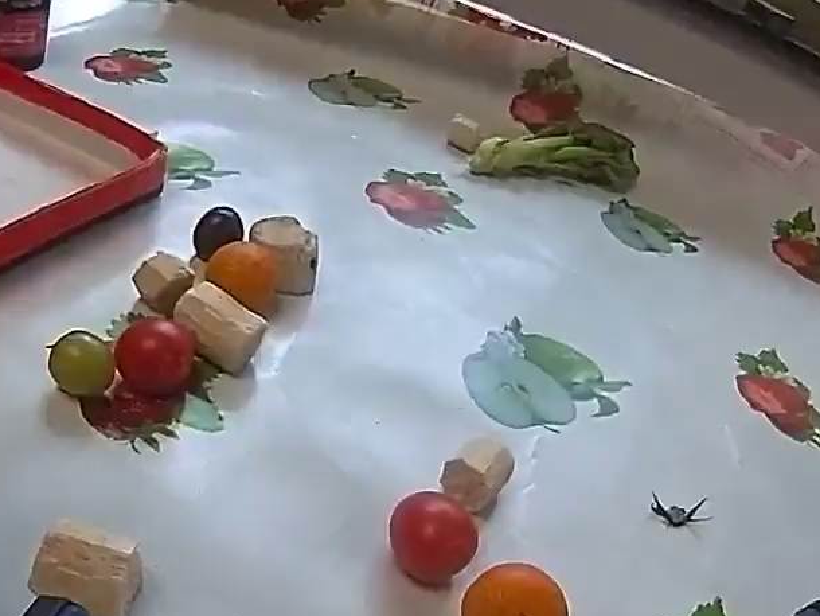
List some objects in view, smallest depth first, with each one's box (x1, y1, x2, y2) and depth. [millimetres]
- red tomato: [388, 491, 479, 585], 290 mm
- green grape: [47, 330, 116, 399], 307 mm
- red tomato: [113, 319, 196, 397], 320 mm
- beige food chunk: [440, 437, 514, 515], 324 mm
- beige food chunk: [172, 282, 266, 374], 346 mm
- beige food chunk: [132, 252, 195, 316], 362 mm
- orange tangerine: [204, 241, 278, 316], 374 mm
- beige food chunk: [249, 215, 319, 296], 401 mm
- green leafy vegetable: [470, 121, 639, 192], 646 mm

